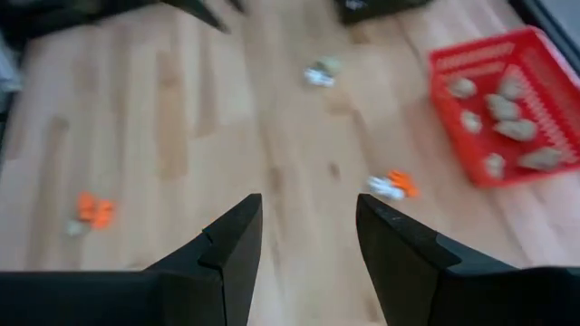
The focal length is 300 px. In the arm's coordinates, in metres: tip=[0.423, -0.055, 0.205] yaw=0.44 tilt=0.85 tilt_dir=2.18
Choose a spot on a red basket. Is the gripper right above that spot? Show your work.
Red basket: pixel (544, 54)
Going straight down, the gripper lands at: (338, 272)
Gap right in the picture: about 0.219 m
Gap up in the picture: about 0.193 m
Picture right, in the arm's axes = (cos(yaw), sin(yaw)) = (cos(0.44), sin(0.44)) = (0.905, 0.426)
Picture up, in the arm's axes = (-sin(yaw), cos(yaw)) = (-0.426, 0.905)
Move = gap right * picture right + gap up * picture up = 0.219 * (0.905, 0.426) + 0.193 * (-0.426, 0.905) = (0.116, 0.268) m
New position = tip + move = (0.423, -0.055) + (0.116, 0.268) = (0.539, 0.213) m
Distance to move = sqrt(0.116^2 + 0.268^2) = 0.292 m
Lined up (within 0.02 m)? 0.292 >= 0.02, so no
